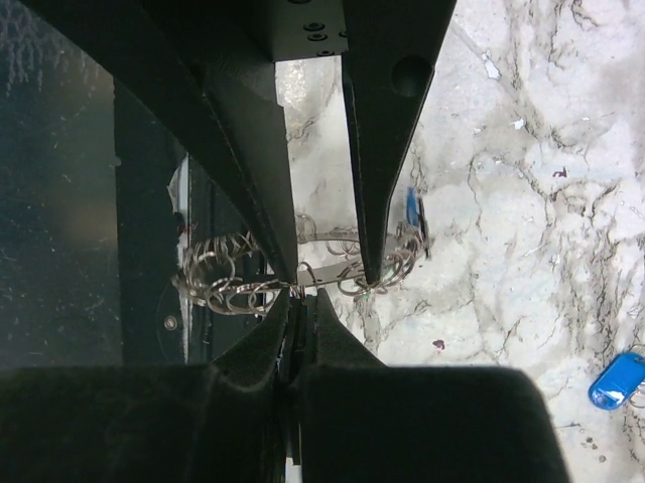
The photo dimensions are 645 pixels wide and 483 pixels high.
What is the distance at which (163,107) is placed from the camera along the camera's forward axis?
8.9 centimetres

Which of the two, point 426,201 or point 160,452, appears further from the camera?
point 426,201

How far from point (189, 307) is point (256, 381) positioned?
0.284 metres

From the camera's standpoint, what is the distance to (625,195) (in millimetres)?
271

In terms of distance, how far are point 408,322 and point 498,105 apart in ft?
0.560

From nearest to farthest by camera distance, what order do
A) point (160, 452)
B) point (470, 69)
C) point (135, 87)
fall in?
point (160, 452), point (135, 87), point (470, 69)

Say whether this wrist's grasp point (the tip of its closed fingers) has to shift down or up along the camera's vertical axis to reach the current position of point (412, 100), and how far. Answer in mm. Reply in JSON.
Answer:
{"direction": "up", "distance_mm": 50}

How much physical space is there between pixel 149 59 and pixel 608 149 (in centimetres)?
29.9

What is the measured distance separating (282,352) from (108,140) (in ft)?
0.989

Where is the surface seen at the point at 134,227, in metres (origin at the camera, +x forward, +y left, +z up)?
(0.322, 0.157, 0.013)

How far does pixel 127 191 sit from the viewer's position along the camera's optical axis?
318mm

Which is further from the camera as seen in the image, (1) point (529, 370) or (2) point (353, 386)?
(1) point (529, 370)

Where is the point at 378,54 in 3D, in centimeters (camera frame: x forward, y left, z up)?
(7.5, -1.0, 3.6)

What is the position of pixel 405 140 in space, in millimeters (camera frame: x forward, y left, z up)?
(93, -19, 25)

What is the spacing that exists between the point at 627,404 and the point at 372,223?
12.03 inches

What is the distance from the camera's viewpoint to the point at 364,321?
0.311 m

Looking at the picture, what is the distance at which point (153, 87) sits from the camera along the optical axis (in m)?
0.084

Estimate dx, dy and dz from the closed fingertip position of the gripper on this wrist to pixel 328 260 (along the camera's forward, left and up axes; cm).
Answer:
(15.8, -0.8, 0.7)

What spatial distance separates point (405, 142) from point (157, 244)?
0.909ft

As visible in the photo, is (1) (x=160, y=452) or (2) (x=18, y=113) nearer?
(1) (x=160, y=452)

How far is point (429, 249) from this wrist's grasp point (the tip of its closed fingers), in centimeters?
16.9

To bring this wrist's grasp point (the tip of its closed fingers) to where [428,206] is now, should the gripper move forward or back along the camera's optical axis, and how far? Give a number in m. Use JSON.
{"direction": "forward", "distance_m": 0.141}

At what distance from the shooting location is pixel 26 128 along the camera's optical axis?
322 millimetres

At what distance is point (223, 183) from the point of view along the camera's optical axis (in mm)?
108

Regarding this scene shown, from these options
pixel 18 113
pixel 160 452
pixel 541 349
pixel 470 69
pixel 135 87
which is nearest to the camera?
pixel 160 452

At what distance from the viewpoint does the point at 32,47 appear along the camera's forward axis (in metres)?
0.310

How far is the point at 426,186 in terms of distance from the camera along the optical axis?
0.288 meters
